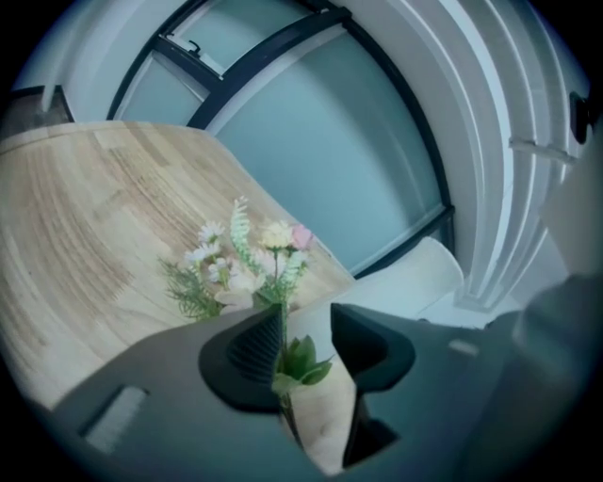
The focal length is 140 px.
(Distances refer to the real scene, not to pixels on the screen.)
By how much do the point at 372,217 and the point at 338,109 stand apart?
0.77m

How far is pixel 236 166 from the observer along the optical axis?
432mm

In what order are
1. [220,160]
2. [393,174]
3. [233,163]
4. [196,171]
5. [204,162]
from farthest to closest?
[393,174]
[233,163]
[220,160]
[204,162]
[196,171]

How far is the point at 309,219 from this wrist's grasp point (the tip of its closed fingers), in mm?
904

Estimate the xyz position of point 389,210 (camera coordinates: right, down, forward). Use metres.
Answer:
(0.671, -0.211, 0.996)

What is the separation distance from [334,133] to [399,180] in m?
0.57

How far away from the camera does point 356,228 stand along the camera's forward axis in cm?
105.9

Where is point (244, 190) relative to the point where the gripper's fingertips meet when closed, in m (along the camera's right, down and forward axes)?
(-0.176, -0.188, 0.269)

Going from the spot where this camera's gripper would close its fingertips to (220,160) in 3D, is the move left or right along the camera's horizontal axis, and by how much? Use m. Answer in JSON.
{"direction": "left", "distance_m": 0.256}

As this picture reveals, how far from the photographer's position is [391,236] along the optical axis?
1126mm

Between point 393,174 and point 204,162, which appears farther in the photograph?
point 393,174

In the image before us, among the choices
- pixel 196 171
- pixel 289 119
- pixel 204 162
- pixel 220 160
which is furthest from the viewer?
pixel 289 119

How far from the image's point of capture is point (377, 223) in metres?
1.05

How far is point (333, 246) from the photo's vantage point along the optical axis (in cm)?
112.9

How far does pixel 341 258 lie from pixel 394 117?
1.13 m

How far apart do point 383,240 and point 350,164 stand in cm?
71.7

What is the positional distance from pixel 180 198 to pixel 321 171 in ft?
2.62

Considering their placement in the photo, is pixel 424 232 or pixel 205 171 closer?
pixel 205 171

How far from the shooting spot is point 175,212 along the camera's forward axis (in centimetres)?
16.3

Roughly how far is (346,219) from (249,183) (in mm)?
761

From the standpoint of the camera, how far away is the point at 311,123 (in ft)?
2.23

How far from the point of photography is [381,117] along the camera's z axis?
656 millimetres

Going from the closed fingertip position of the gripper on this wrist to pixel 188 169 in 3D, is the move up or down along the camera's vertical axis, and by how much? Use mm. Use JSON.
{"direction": "up", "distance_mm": 191}

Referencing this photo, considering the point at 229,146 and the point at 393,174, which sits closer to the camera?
the point at 229,146

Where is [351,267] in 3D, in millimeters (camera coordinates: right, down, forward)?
(457, 286, 1277)

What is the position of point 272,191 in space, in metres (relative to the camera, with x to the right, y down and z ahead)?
(-0.194, -0.294, 0.874)

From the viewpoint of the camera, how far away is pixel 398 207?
98.6cm
